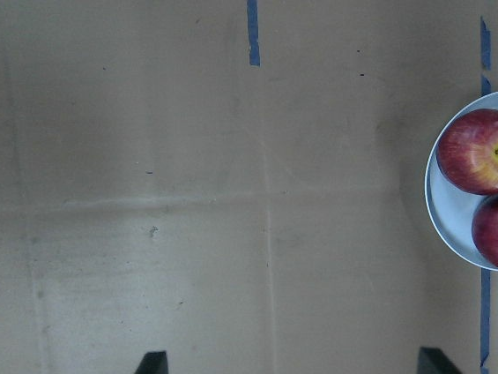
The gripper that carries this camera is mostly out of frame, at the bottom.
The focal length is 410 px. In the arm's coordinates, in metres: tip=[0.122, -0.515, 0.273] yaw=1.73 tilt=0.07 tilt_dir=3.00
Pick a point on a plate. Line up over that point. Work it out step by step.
Plate: pixel (450, 206)
Spot straight below the gripper: (268, 258)
Error right in the picture ≈ 0.188 m
Error up in the picture ≈ 0.051 m
Picture right, in the arm's axes = (cos(yaw), sin(yaw)) = (cos(1.73), sin(1.73)) = (-0.159, 0.987)
Picture up, in the arm's axes = (-sin(yaw), cos(yaw)) = (-0.987, -0.159)
Move = error right × picture right + error up × picture up = 0.188 × (-0.159, 0.987) + 0.051 × (-0.987, -0.159) = (-0.080, 0.177) m
New position = tip + move = (0.122, -0.515) + (-0.080, 0.177) = (0.042, -0.338) m
Length of the move = √((-0.080)² + 0.177²) = 0.194 m
Already lined up (within 0.02 m)? 0.194 ≥ 0.02, so no
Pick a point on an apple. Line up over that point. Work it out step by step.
Apple: pixel (486, 147)
Spot straight below the gripper: (268, 258)
Error right in the picture ≈ 0.188 m
Error up in the picture ≈ 0.104 m
Picture right, in the arm's axes = (cos(yaw), sin(yaw)) = (cos(1.73), sin(1.73)) = (-0.159, 0.987)
Picture up, in the arm's axes = (-sin(yaw), cos(yaw)) = (-0.987, -0.159)
Move = error right × picture right + error up × picture up = 0.188 × (-0.159, 0.987) + 0.104 × (-0.987, -0.159) = (-0.133, 0.169) m
New position = tip + move = (0.122, -0.515) + (-0.133, 0.169) = (-0.011, -0.346) m
Length of the move = √((-0.133)² + 0.169²) = 0.215 m
Already lined up (within 0.02 m)? 0.215 ≥ 0.02, so no
